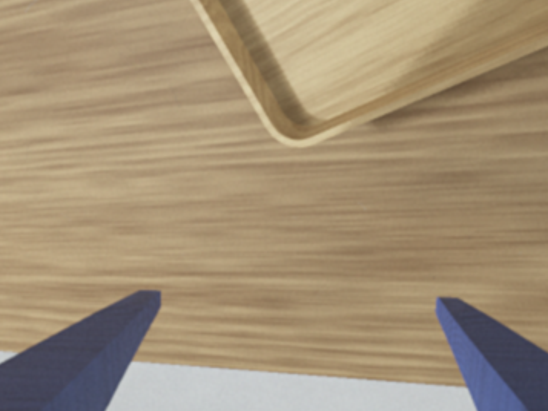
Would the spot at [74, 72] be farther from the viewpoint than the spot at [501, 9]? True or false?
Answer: true
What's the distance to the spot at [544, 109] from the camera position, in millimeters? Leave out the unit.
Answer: 168
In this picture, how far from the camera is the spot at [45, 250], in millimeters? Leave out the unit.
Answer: 307
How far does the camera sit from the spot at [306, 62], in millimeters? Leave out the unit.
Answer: 184
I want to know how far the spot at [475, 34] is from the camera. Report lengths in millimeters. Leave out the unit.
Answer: 158
